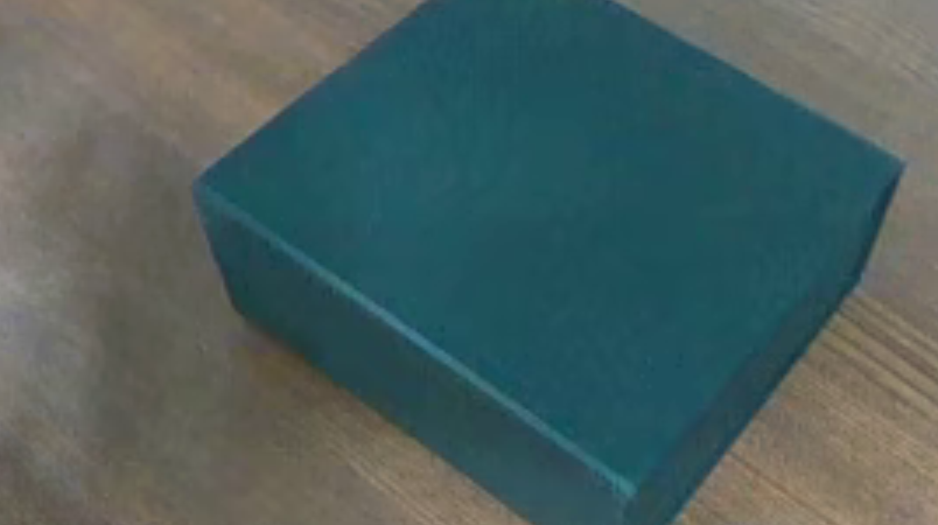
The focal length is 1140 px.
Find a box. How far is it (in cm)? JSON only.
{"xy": [544, 225], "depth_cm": 41.5}
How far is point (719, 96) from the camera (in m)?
0.454
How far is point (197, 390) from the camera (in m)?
0.467
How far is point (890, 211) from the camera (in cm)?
54.0
